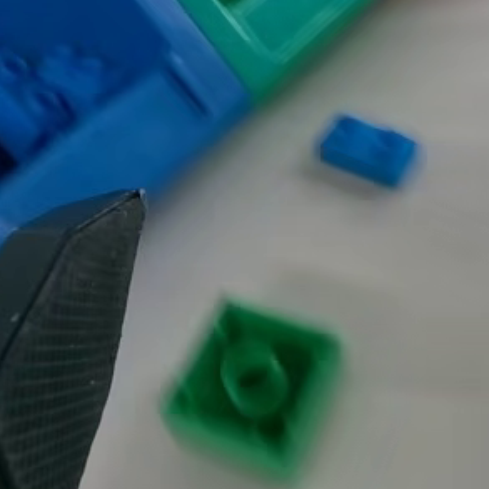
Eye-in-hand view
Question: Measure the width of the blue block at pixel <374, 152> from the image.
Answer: 0.017 metres

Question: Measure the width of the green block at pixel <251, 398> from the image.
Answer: 0.034 metres

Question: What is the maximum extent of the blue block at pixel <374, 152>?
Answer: 0.030 metres

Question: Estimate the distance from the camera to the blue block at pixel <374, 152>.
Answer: 0.214 metres

